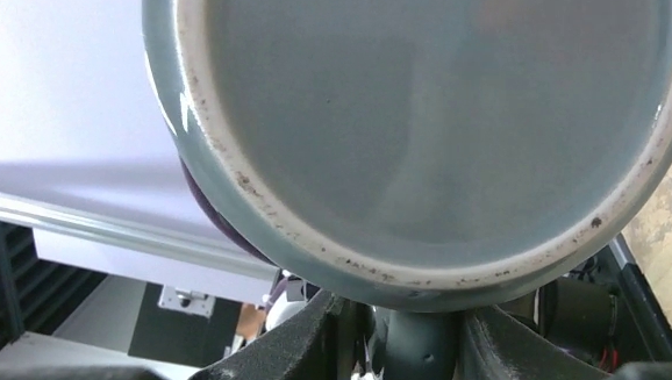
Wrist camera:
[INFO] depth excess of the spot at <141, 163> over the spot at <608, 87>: 69.1 cm
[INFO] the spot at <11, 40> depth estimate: 72.0 cm
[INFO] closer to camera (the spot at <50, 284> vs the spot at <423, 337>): The spot at <423, 337>
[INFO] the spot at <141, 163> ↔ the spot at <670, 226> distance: 68.3 cm
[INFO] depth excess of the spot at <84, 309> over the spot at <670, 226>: 301.4 cm
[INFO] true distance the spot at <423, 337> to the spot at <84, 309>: 371.6 cm
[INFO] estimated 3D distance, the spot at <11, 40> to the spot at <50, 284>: 289.6 cm
